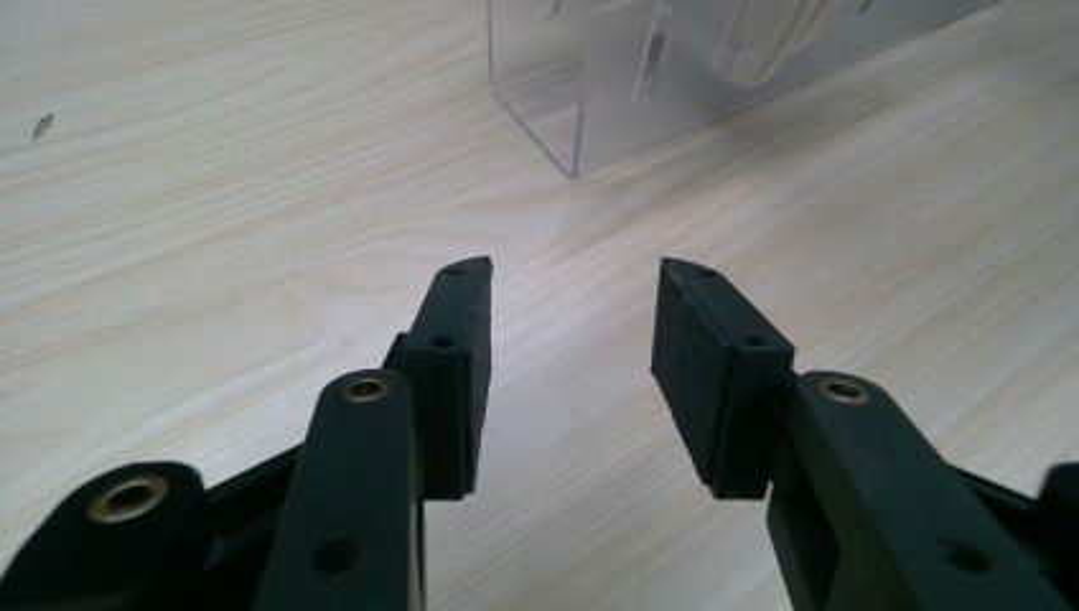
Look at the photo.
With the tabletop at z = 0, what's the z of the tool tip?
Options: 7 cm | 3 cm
7 cm

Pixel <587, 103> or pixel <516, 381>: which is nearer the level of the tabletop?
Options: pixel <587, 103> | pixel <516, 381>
pixel <516, 381>

